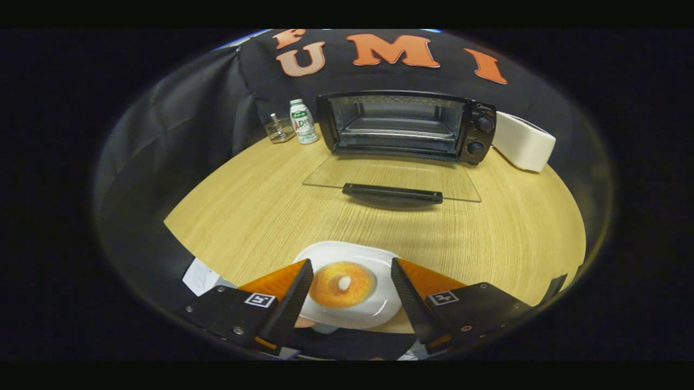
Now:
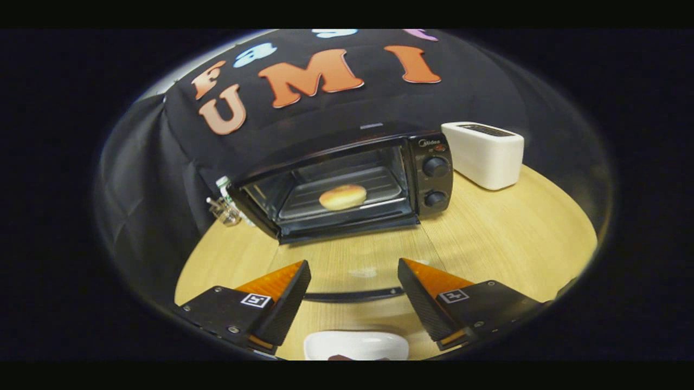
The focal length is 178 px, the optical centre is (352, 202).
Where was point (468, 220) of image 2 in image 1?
[495, 179]
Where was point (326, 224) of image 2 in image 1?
[382, 144]
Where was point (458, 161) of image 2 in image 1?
[499, 138]
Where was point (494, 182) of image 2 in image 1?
[522, 163]
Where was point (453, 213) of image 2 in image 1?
[485, 169]
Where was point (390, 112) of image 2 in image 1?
[454, 86]
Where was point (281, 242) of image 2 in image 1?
[333, 153]
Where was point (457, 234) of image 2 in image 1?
[484, 184]
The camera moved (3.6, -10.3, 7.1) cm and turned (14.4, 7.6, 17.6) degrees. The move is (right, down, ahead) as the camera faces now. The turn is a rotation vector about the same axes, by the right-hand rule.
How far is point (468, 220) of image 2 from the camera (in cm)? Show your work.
In image 1: (495, 179)
Lens distortion: too large to triangulate
Estimated depth ≈ 27.7 cm
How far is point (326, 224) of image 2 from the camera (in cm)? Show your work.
In image 1: (382, 144)
Lens distortion: too large to triangulate
Estimated depth ≈ 33.0 cm
